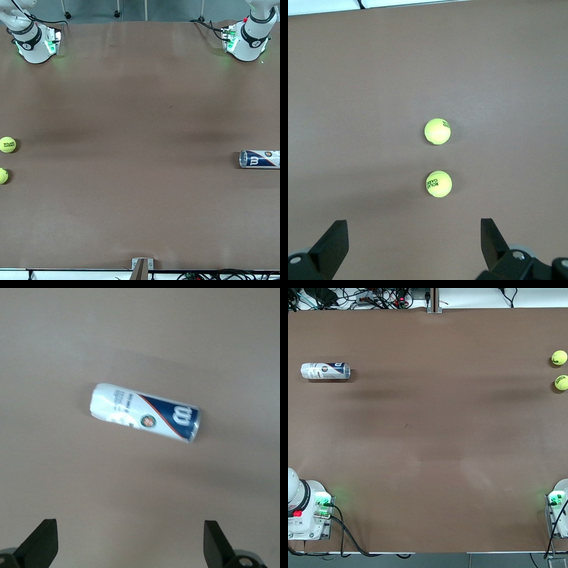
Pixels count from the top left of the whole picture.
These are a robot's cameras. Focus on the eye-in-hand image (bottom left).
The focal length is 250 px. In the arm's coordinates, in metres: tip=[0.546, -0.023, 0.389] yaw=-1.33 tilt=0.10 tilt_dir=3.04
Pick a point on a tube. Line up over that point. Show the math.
Tube: pixel (145, 412)
Spot straight below the gripper: (147, 436)
Gap right in the image ≈ 0.000 m
Gap up in the image ≈ 0.060 m
Image right, in the arm's axes = (cos(yaw), sin(yaw)) = (cos(-1.33), sin(-1.33)) = (0.238, -0.971)
Image up, in the arm's axes = (-sin(yaw), cos(yaw)) = (0.971, 0.238)
Move = gap right * image right + gap up * image up = 0.000 * (0.238, -0.971) + 0.060 * (0.971, 0.238) = (0.058, 0.014) m
New position = tip + move = (0.546, -0.023) + (0.058, 0.014) = (0.604, -0.009) m
Length of the move = sqrt(0.058^2 + 0.014^2) = 0.060 m
Lined up to begin with (within 0.02 m)? 0.060 >= 0.02, so no
